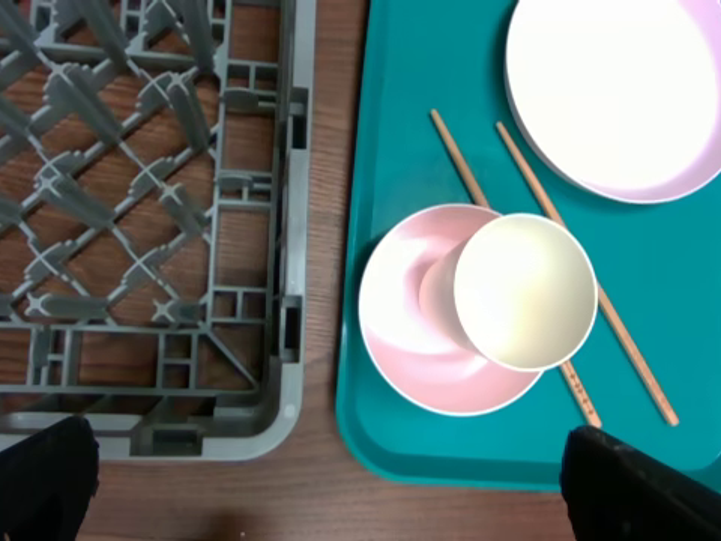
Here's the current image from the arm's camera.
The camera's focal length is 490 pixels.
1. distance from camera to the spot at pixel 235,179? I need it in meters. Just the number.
0.289
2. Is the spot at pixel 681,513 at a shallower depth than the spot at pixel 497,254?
yes
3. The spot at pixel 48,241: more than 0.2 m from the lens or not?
yes
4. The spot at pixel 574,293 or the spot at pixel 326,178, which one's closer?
spot at pixel 574,293
